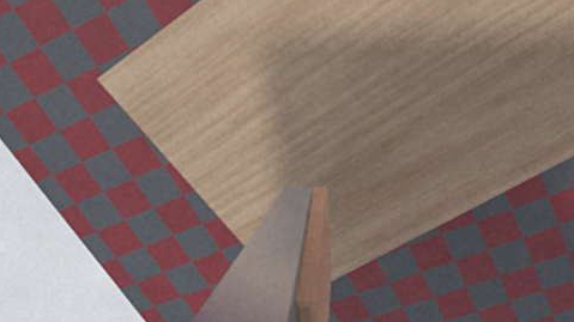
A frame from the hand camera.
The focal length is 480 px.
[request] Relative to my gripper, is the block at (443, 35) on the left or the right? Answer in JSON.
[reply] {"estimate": "left"}
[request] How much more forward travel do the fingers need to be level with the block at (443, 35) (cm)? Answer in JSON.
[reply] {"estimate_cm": 0.8}
